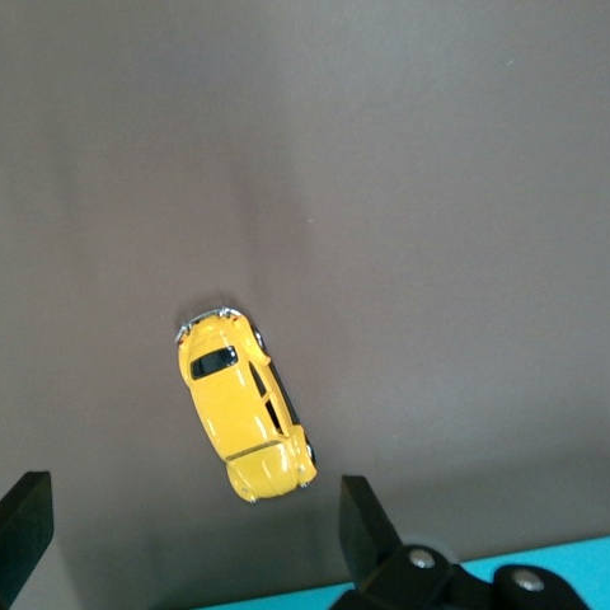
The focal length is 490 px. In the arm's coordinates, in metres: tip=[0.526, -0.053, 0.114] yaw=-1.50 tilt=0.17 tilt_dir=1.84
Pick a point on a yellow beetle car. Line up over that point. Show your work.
Yellow beetle car: pixel (248, 416)
Spot straight below the gripper: (239, 397)
Error right in the picture ≈ 0.005 m
Error up in the picture ≈ -0.009 m
Picture right, in the arm's axes = (cos(yaw), sin(yaw)) = (cos(-1.50), sin(-1.50)) = (0.071, -0.997)
Picture up, in the arm's axes = (-sin(yaw), cos(yaw)) = (0.997, 0.071)
Move = error right × picture right + error up × picture up = 0.005 × (0.071, -0.997) + (-0.009) × (0.997, 0.071) = (-0.009, -0.006) m
New position = tip + move = (0.526, -0.053) + (-0.009, -0.006) = (0.517, -0.059) m
Distance to move = √((-0.009)² + (-0.006)²) = 0.011 m
Already lined up (within 0.02 m)? 0.011 < 0.02, so yes
